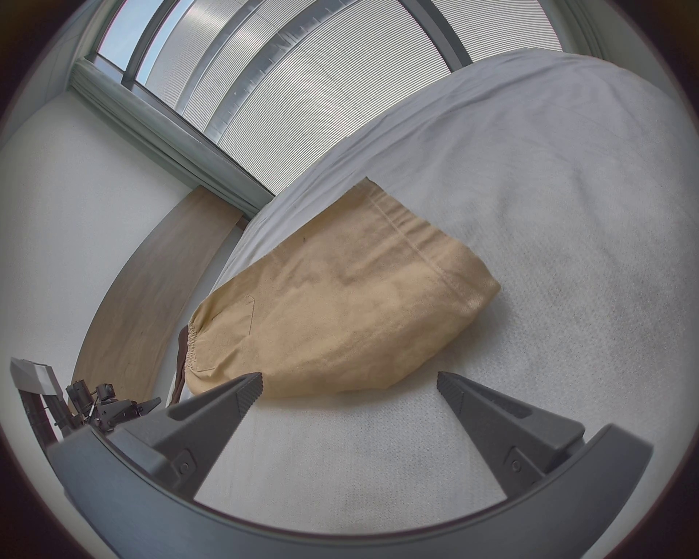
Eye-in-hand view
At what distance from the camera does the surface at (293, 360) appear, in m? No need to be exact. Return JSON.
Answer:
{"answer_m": 0.14}
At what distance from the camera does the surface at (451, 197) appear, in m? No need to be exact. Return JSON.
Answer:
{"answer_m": 0.15}
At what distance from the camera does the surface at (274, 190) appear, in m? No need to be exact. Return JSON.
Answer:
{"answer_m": 1.19}
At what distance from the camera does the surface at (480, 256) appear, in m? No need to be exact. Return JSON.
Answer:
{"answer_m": 0.11}
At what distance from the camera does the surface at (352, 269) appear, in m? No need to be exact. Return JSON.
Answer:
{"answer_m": 0.18}
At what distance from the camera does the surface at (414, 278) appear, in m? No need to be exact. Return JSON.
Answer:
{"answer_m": 0.11}
